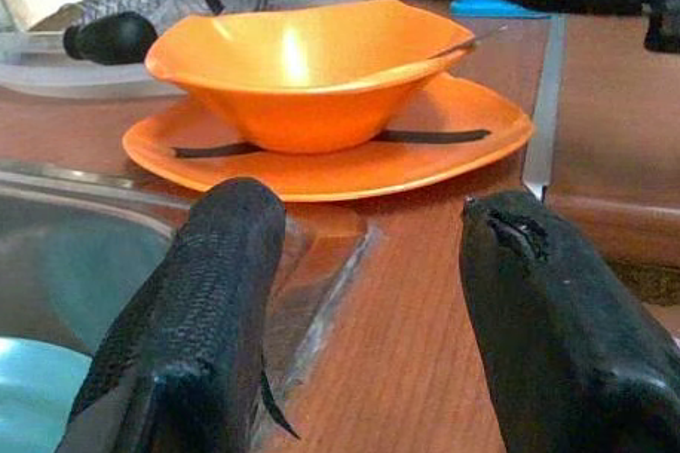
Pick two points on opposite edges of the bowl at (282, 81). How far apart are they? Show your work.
True span ≈ 13.2 cm
Edge pixels: (187, 91), (449, 66)
Apparent span = √((449 - 187)² + (91 - 66)²) = 263 px
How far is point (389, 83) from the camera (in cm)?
28.5
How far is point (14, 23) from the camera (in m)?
0.57
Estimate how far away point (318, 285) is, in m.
0.24
